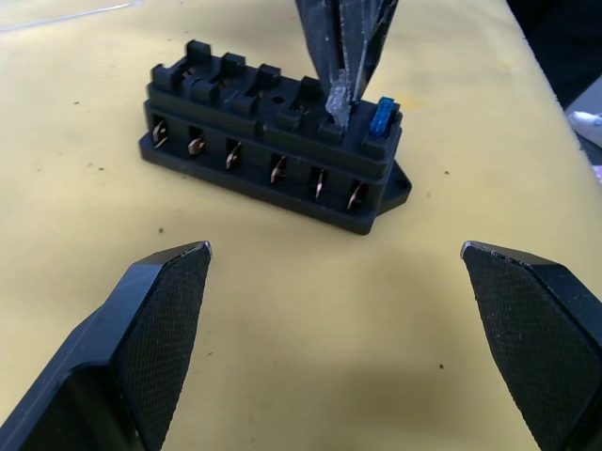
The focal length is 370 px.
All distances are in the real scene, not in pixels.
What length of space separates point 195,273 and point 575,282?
0.267 ft

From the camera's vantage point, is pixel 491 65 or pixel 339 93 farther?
pixel 491 65

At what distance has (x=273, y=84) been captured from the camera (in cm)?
14.0

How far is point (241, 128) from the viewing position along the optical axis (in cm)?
13.2

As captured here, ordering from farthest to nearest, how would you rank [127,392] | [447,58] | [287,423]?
[447,58], [287,423], [127,392]

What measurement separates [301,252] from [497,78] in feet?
0.545

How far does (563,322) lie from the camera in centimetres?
6.4

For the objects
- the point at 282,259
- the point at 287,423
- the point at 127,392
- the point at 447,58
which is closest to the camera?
the point at 127,392

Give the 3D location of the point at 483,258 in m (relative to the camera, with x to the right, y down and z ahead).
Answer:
(0.047, 0.009, 0.093)

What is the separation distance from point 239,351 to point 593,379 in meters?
0.082

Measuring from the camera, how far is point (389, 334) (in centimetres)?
11.2

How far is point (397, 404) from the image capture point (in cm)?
10.0

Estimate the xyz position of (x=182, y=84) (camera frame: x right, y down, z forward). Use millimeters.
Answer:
(-42, -51, 136)

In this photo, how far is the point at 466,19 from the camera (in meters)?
0.251

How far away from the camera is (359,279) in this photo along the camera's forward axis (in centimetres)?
12.5

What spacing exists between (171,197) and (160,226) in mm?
14

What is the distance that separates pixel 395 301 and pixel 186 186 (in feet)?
0.296

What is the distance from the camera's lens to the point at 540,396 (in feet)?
0.228

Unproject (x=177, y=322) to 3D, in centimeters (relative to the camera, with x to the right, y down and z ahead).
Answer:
(-2.6, 2.1, 8.0)

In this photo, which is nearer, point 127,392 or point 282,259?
point 127,392

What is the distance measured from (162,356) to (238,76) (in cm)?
11.0

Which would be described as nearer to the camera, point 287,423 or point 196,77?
point 287,423

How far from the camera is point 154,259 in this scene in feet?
0.262
